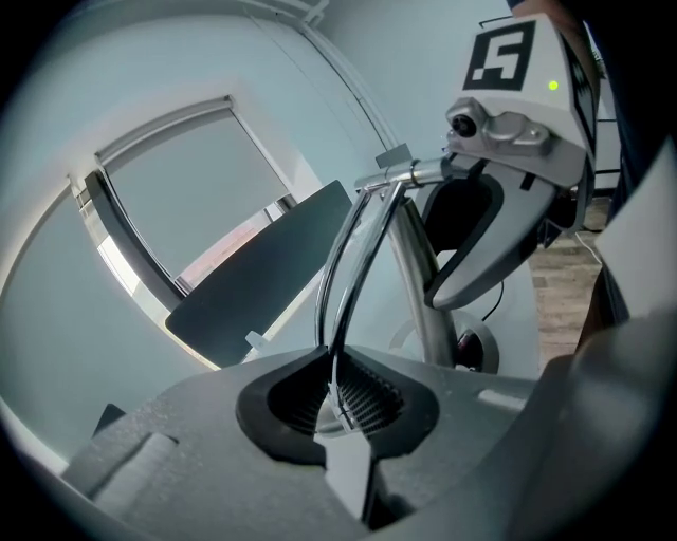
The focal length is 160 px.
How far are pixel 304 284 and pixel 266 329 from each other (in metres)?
0.195

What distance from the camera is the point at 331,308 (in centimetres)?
44.9

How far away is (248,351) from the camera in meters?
0.415

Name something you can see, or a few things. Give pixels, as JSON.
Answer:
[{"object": "thin twin rods", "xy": [354, 275]}]

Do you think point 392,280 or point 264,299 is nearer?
point 392,280

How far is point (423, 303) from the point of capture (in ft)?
0.330

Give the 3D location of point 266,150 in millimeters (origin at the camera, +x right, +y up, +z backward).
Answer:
(-374, 628, -689)

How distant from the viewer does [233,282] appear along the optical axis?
401mm

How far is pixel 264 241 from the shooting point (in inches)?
18.33

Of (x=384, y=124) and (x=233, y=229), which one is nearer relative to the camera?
(x=233, y=229)

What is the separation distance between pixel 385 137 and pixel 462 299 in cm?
171.0

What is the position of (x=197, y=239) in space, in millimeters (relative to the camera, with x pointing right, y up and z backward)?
(-563, 121, -519)

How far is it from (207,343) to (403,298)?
51.1 centimetres

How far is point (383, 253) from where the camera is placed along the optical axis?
49.9 centimetres

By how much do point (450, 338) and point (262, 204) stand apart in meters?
0.851

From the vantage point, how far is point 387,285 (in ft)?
1.253

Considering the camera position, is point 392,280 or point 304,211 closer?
point 392,280

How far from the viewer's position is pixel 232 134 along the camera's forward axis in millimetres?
581
